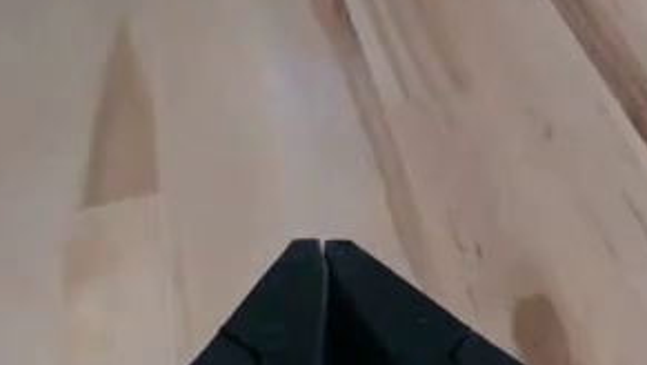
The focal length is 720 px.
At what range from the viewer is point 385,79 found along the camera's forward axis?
0.994ft

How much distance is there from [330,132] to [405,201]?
4.4 cm

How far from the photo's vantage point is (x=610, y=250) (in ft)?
0.818

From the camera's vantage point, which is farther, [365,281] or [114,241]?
[114,241]

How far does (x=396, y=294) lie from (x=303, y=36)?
0.817 feet

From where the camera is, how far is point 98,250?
262mm

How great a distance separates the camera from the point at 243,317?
7.8cm

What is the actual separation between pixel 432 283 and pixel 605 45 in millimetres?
134

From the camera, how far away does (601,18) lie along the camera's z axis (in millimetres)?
314

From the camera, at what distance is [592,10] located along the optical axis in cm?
31.8

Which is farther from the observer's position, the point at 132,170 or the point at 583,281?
the point at 132,170

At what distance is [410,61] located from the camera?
30.8 centimetres

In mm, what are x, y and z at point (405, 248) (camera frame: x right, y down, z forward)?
(28, 22, 255)

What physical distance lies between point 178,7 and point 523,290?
20.4 cm

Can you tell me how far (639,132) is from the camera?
0.910 ft

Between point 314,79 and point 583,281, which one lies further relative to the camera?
point 314,79

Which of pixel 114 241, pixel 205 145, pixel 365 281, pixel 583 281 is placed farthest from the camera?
pixel 205 145

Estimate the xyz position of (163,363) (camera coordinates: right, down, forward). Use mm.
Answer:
(-53, 59, 235)

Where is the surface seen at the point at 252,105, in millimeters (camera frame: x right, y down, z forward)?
(-30, -32, 299)

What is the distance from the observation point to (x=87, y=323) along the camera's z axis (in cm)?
24.5

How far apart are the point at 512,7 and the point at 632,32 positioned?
0.162 feet

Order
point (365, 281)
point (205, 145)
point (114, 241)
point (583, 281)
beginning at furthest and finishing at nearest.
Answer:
1. point (205, 145)
2. point (114, 241)
3. point (583, 281)
4. point (365, 281)
